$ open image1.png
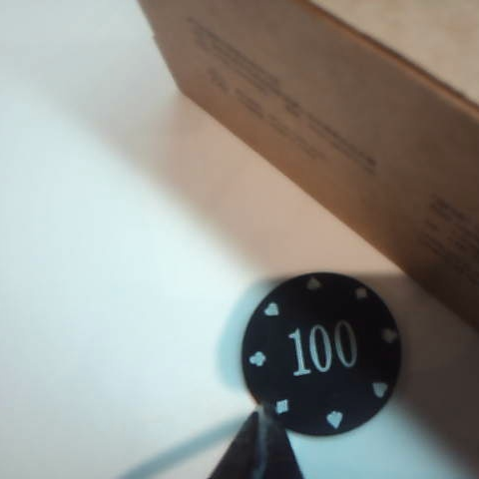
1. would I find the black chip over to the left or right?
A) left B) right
B) right
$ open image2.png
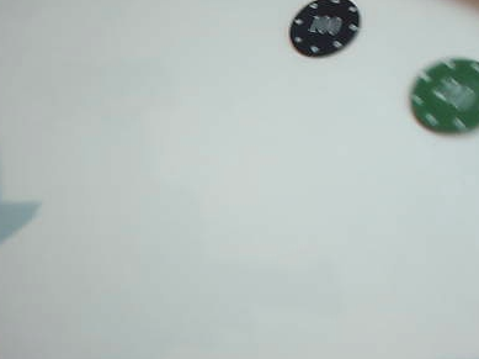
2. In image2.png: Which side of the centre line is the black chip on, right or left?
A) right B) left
A) right
